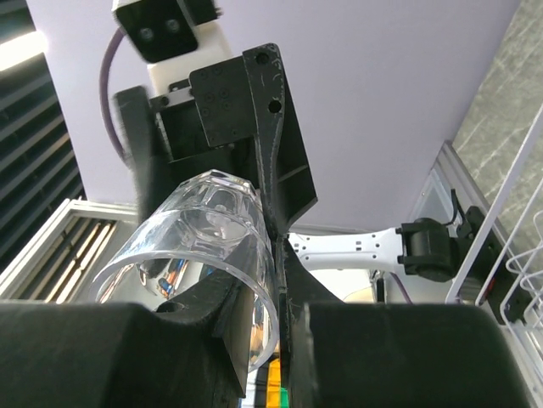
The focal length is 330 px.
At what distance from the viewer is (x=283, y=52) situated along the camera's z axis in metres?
0.634

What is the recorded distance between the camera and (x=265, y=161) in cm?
16.7

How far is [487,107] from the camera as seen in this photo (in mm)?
590

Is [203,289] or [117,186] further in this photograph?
[117,186]

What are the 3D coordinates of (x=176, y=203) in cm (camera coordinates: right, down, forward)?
(-4.1, 0.1, 13.3)

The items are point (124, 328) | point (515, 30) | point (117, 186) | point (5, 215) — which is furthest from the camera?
point (5, 215)

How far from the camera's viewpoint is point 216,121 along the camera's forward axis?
20.9cm

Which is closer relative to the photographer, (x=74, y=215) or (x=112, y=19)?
(x=112, y=19)

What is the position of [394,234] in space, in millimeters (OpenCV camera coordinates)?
(183, 50, 524)

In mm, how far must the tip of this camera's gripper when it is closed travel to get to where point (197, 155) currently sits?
97

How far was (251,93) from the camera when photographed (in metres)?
0.202

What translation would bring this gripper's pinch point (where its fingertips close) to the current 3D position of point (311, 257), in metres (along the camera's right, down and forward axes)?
(0.061, 0.072, 0.398)

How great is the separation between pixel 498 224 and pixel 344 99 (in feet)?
1.191

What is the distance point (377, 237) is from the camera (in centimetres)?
53.1

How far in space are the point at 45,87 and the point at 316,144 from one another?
114.41 inches

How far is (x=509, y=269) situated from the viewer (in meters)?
0.478

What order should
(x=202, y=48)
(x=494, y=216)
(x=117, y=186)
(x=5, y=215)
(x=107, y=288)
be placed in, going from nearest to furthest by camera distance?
(x=107, y=288), (x=202, y=48), (x=494, y=216), (x=117, y=186), (x=5, y=215)

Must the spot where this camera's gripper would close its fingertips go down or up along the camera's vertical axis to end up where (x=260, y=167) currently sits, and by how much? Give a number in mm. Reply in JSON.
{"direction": "up", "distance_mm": 36}

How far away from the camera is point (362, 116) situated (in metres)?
0.704

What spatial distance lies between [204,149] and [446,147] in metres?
0.647

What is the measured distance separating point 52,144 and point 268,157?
10.734 ft

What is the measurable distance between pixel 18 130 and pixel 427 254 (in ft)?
9.917

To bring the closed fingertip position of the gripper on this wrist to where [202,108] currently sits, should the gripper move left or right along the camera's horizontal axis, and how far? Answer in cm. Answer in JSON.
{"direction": "left", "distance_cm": 4.2}

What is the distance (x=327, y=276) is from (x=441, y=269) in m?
1.087

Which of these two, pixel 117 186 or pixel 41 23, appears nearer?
pixel 41 23

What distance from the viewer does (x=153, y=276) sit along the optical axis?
13.6cm

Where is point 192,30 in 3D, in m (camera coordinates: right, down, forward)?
(-0.052, -0.104, 0.201)
